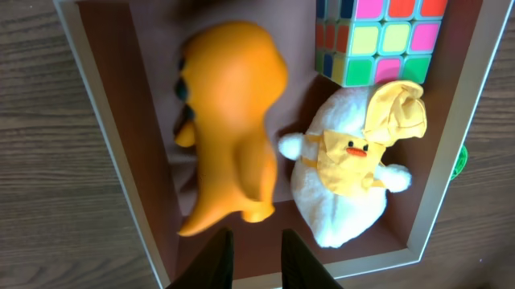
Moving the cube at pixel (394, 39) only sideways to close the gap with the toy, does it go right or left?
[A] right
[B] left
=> B
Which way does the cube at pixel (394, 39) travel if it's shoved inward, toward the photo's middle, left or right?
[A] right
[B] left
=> B
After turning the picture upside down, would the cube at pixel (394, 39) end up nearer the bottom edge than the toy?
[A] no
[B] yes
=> B
